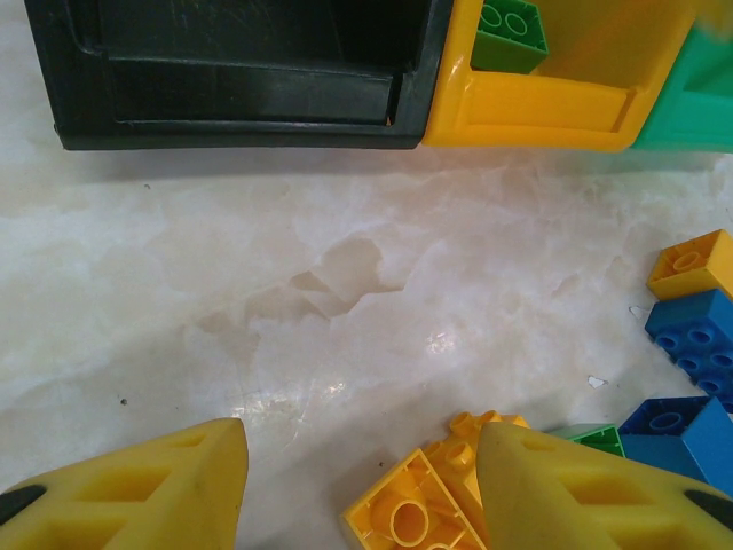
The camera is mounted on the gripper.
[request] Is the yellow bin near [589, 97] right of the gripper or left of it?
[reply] right
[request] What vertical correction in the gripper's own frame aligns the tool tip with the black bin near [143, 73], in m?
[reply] The up/down move of the end effector in its own frame that lines it up with the black bin near [143, 73] is 0.069 m up.
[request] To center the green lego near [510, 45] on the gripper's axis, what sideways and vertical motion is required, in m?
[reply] In the gripper's frame, pointing the fingers straight at the green lego near [510, 45] calls for a shift of 0.069 m right and 0.078 m up.
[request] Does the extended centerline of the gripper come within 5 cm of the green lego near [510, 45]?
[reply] Nope
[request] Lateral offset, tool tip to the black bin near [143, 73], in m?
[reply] 0.063 m left.
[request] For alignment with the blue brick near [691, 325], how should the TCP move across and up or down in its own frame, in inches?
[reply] Move the gripper 6.1 in right and 1.6 in down.
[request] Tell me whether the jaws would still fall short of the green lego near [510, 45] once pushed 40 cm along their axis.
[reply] Nope
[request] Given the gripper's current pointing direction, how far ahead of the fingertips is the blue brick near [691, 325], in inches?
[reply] The blue brick near [691, 325] is 4.4 in ahead.
